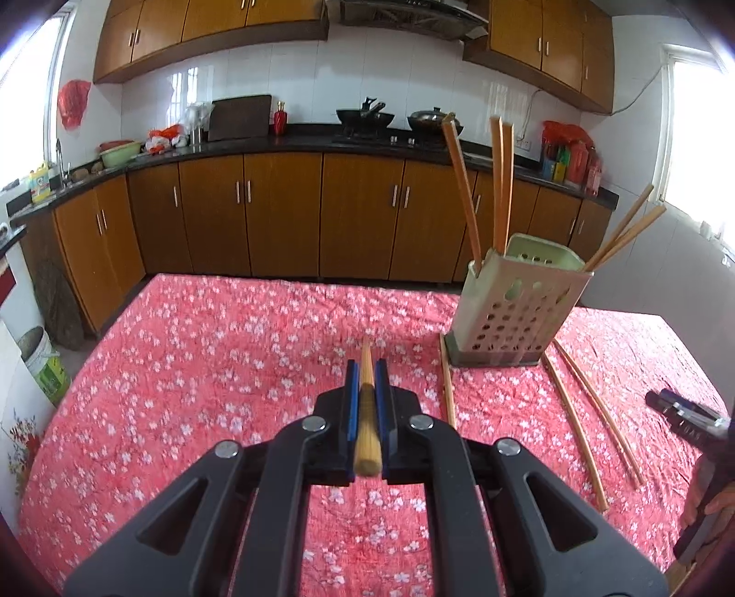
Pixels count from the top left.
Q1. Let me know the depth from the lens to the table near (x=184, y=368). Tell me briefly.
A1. 0.25 meters, roughly.

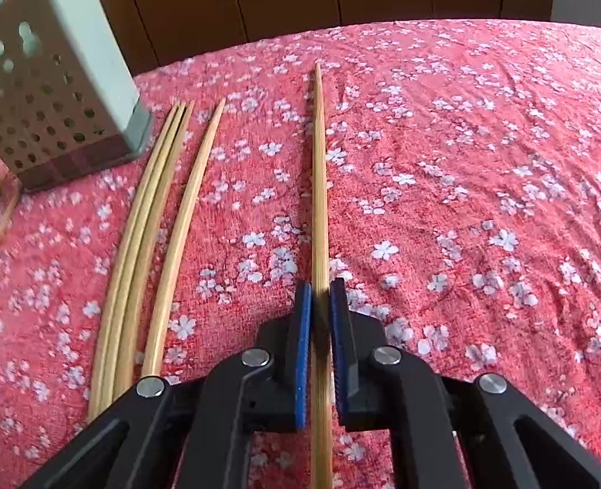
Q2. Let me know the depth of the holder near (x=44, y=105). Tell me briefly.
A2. 0.16 meters, roughly.

